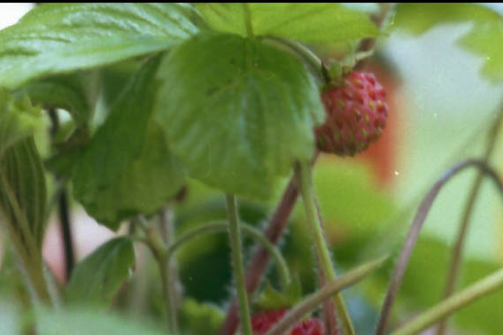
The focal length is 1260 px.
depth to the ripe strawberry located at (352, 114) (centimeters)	20.3
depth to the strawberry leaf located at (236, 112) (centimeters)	19.0
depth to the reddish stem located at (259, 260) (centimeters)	26.6
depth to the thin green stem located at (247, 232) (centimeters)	25.2
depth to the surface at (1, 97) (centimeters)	19.4
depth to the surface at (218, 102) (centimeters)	19.1
